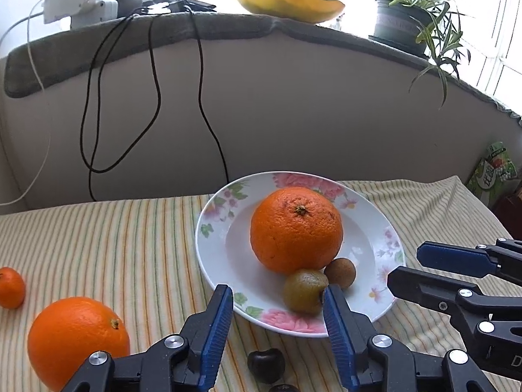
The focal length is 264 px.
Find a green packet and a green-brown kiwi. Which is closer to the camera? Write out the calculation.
Green packet: at (491, 172), depth ≈ 61.2 cm
Green-brown kiwi: at (305, 293), depth ≈ 16.8 cm
Depths: 16.8 < 61.2
Answer: green-brown kiwi
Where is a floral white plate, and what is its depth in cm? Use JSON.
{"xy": [218, 248], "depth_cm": 20.4}
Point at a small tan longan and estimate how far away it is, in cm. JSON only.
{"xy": [339, 272], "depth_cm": 19.9}
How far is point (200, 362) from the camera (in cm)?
7.1
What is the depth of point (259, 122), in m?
0.40
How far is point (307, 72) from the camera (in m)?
0.36
